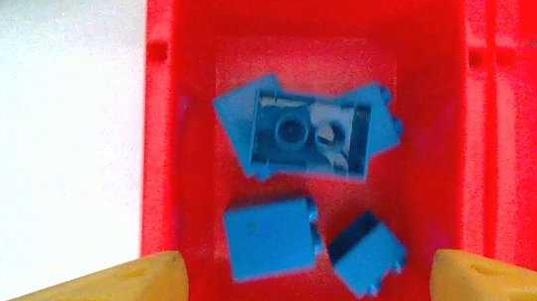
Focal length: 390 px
> Pretend the robot grabs the blue lego at (366,251) and brings it to the blue block at (274,240). Does the gripper carry it left or right in the frame?
left
> which direction does the blue lego at (366,251) need to be dragged to reach the red tray at (219,43), right or left?
left
> To put the red tray at (219,43) at the blue block at (274,240), which way in the frame must it move? Answer with up or down.
down
